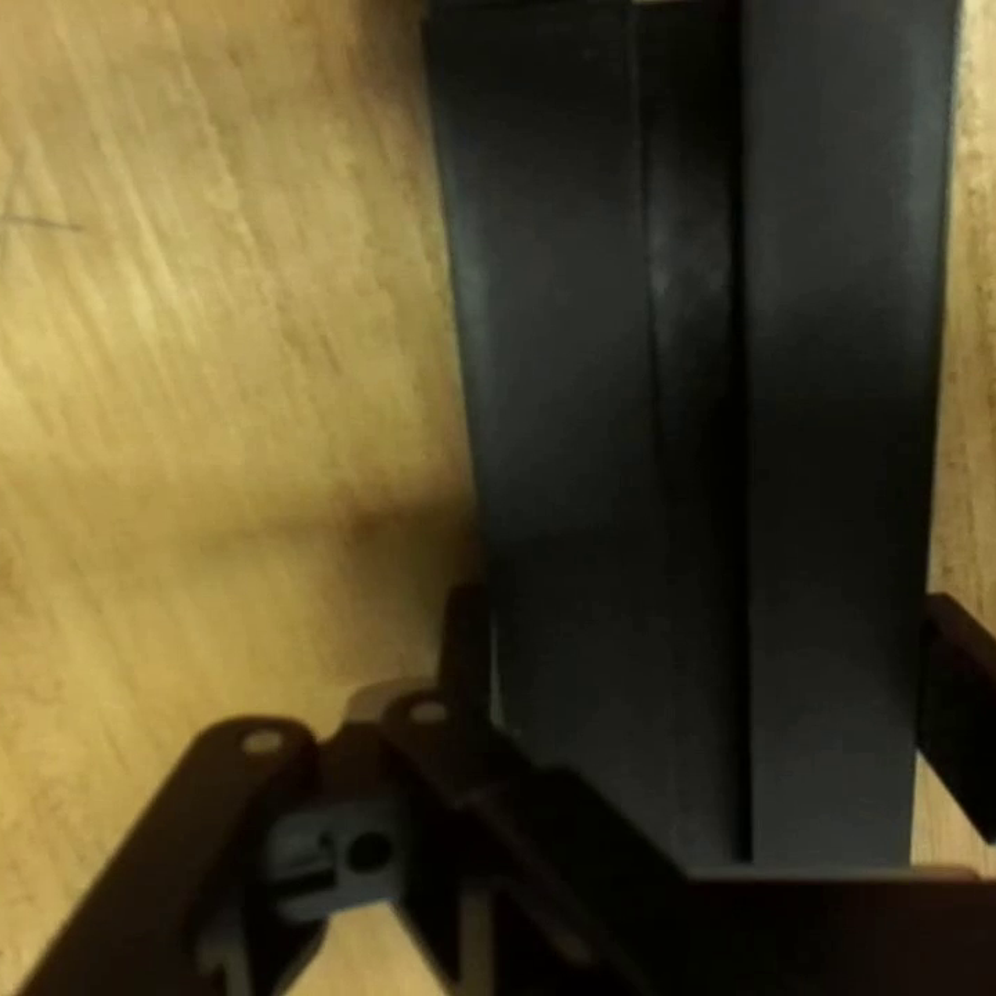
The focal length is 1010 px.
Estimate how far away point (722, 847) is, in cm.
17.3
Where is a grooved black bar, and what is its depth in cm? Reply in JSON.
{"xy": [845, 57], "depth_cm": 12.5}
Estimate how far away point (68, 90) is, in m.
0.134
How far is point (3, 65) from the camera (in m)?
0.132
